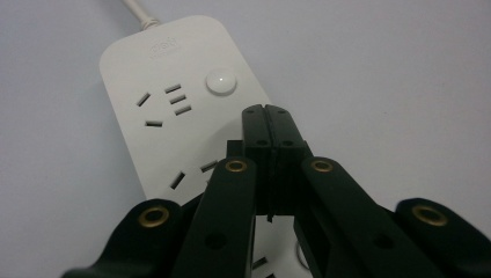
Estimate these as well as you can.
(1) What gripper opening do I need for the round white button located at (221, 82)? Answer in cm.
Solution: 1.5
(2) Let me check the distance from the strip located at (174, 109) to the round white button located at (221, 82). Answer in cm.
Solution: 2.6
